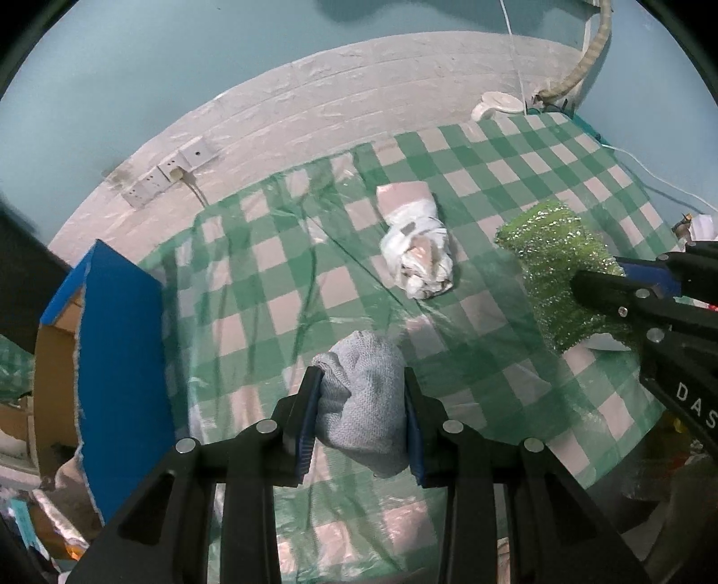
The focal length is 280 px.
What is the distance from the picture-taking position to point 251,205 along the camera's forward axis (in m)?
0.283

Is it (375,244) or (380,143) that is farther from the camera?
(380,143)

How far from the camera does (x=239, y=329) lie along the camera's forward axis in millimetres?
228

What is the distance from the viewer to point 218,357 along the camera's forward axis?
0.703 ft

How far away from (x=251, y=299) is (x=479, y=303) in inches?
7.92

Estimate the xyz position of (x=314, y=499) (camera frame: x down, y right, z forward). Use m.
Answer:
(0.142, -0.031, 0.161)

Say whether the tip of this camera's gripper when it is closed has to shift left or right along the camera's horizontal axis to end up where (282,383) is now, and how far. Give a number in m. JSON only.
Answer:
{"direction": "left", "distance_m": 0.059}

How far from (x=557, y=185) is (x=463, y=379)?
0.258 meters

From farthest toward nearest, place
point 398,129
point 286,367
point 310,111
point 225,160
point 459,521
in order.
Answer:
point 398,129, point 225,160, point 310,111, point 286,367, point 459,521

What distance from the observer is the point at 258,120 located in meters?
0.566

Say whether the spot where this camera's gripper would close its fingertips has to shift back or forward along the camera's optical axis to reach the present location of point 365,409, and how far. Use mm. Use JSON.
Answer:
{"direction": "back", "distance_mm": 49}

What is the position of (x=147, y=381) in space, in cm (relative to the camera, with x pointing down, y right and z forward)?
(7.5, -20.1, 20.1)

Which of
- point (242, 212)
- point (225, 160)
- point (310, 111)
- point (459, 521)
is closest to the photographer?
point (459, 521)

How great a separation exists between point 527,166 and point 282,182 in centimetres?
29.4

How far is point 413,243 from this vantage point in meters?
0.198

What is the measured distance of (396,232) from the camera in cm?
21.0

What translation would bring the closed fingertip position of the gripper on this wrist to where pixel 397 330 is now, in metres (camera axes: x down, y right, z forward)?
(-0.013, 0.033, 0.086)

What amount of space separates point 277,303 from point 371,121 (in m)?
0.677

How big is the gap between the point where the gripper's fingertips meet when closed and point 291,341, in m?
0.106

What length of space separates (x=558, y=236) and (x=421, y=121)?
788 mm

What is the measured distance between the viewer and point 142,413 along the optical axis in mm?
174

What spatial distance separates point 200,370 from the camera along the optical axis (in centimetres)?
20.7

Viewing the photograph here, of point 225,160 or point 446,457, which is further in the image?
point 225,160

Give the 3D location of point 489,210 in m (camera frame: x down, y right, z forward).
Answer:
(-0.095, 0.136, 0.248)

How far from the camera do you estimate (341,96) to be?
57.0cm

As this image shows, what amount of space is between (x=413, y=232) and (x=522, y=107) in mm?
654

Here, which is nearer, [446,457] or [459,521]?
[459,521]
